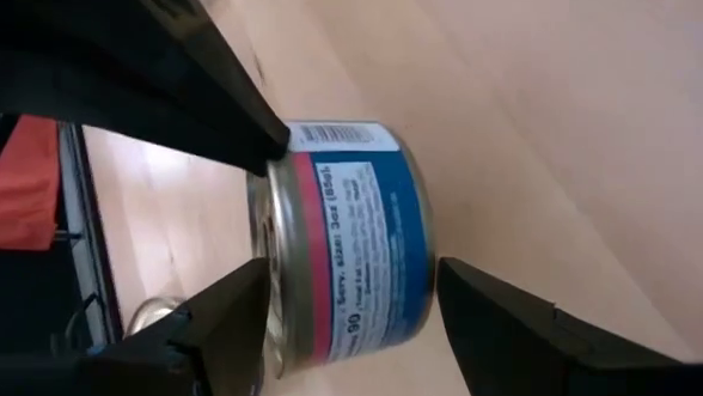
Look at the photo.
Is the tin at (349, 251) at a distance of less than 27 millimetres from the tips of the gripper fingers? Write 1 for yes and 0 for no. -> 1
